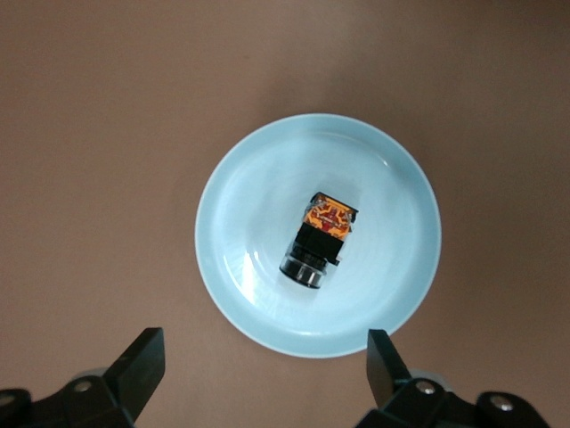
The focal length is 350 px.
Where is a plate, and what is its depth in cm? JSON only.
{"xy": [258, 267], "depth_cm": 27.8}
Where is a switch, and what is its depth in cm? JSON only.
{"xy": [321, 238], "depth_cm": 24.7}
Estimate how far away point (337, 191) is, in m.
0.273
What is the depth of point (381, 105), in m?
0.272
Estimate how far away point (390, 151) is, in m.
0.260
